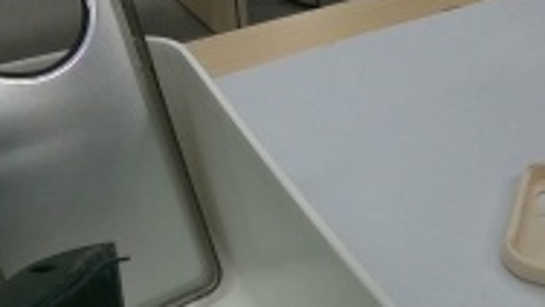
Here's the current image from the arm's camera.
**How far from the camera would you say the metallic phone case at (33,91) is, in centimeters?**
24.3 centimeters or so.

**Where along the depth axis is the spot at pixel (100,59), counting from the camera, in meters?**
About 0.252 meters.

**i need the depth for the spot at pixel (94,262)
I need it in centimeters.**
Somewhere near 8.8 centimeters.

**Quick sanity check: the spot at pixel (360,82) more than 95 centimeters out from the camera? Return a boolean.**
false

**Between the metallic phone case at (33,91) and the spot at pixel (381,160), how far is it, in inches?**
7.0 inches or so.

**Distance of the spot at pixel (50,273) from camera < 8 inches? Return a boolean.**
true

